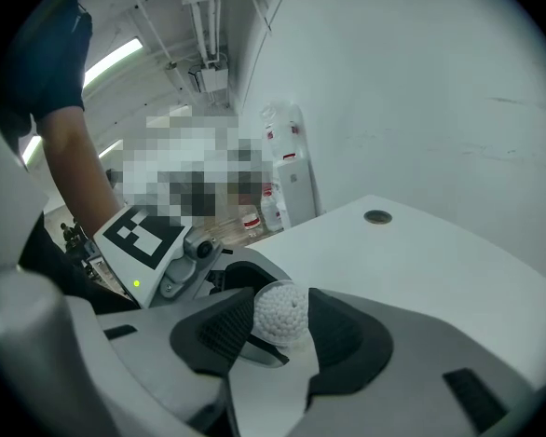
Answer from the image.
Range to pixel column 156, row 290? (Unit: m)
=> 0.09 metres.
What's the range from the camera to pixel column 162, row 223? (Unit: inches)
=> 4 inches.
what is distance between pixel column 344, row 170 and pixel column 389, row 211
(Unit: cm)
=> 56 centimetres.
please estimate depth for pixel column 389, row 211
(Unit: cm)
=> 30 centimetres.
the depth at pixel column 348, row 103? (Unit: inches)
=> 20 inches.
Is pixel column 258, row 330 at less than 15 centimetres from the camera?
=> Yes.
